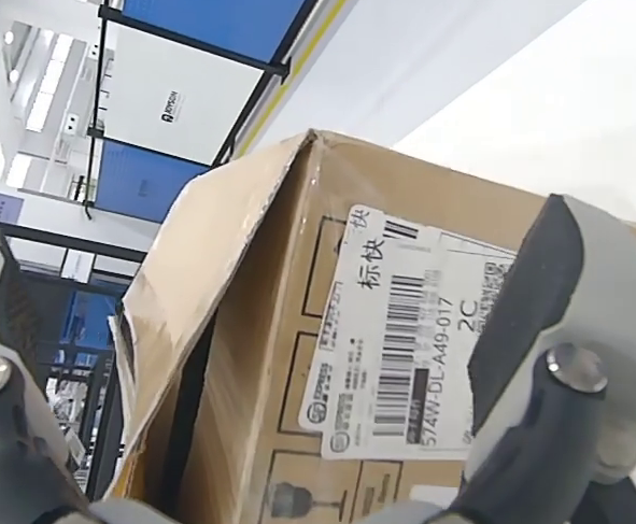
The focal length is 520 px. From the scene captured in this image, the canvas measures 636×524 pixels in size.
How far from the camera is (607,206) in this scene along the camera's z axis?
10.08 inches

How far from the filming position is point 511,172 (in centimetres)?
32.5

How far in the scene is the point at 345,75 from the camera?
227.2 centimetres

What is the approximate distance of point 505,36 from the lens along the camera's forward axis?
131.2 cm

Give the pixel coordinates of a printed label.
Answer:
(410, 319)

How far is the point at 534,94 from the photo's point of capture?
0.311 metres

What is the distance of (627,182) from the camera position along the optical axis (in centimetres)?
24.7

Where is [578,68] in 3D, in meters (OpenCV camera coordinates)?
(0.145, -0.105, 0.282)

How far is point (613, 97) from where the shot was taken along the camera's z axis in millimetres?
258

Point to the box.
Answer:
(307,297)

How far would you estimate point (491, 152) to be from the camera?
0.343 metres
